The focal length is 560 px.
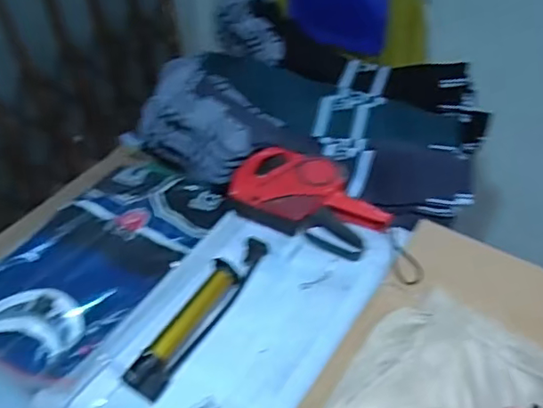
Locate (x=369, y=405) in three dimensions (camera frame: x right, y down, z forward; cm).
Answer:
(9.9, 20.4, 55.1)

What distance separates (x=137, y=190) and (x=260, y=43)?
356 mm

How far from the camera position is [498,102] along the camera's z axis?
183.3cm

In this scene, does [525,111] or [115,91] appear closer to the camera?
[525,111]

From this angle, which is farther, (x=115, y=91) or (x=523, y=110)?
(x=115, y=91)

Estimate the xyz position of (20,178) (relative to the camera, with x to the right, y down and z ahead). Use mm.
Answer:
(-803, -77, 1863)

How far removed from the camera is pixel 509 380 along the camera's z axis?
58.5 cm

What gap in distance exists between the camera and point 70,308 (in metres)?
0.767

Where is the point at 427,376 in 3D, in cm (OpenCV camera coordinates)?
(17.3, 19.1, 60.2)

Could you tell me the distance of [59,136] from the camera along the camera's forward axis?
6.349ft

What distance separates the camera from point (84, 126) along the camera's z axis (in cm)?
199.9

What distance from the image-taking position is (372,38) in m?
1.418

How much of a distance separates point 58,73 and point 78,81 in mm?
79

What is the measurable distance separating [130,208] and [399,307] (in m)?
0.442

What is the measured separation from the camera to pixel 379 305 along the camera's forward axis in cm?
68.6

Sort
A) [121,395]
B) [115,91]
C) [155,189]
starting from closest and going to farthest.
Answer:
1. [121,395]
2. [155,189]
3. [115,91]

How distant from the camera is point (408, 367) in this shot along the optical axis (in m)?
0.607

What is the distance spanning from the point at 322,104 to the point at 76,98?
4.003 feet

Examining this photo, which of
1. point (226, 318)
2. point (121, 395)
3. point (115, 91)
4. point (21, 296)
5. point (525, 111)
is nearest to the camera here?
point (121, 395)

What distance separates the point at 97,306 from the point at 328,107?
0.507m

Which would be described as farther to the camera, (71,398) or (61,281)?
(61,281)

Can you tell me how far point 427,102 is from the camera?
3.338 ft

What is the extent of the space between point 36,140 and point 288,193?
1350 mm
